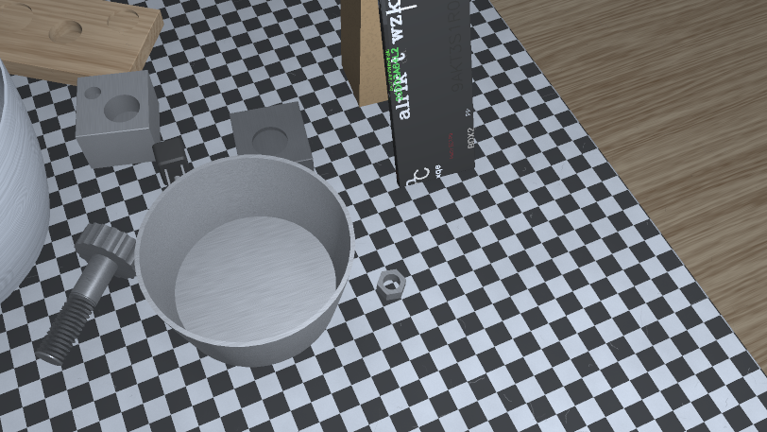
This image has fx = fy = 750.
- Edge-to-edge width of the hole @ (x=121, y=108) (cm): 2.8
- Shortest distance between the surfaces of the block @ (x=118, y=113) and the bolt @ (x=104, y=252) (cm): 7.5
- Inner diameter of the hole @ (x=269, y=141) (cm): 2.9
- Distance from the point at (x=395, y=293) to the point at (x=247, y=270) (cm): 11.2
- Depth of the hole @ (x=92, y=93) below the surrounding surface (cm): 0.8
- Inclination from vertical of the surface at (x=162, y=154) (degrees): 89
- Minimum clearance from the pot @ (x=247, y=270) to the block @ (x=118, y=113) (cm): 7.5
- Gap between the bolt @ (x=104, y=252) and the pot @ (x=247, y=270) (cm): 1.5
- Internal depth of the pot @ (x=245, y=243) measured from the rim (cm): 6.3
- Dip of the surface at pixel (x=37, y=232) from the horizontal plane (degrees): 77
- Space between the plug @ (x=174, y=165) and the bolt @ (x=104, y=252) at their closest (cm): 5.6
